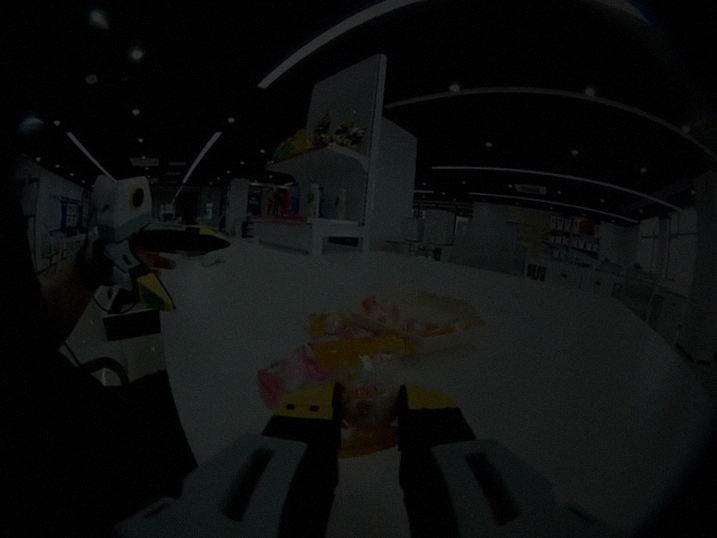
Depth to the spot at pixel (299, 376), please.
Around 19.2 cm

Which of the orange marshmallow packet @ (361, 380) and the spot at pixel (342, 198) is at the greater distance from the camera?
The spot at pixel (342, 198)

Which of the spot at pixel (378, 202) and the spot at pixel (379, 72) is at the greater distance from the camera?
The spot at pixel (378, 202)

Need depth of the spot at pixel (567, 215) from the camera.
Around 440.5 cm

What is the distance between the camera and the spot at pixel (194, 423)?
Around 12.1 cm

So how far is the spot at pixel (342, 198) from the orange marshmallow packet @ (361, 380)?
Around 123.1 cm

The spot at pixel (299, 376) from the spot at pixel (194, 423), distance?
Around 10.9 cm

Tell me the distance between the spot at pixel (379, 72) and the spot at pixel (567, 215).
Around 606.7 cm

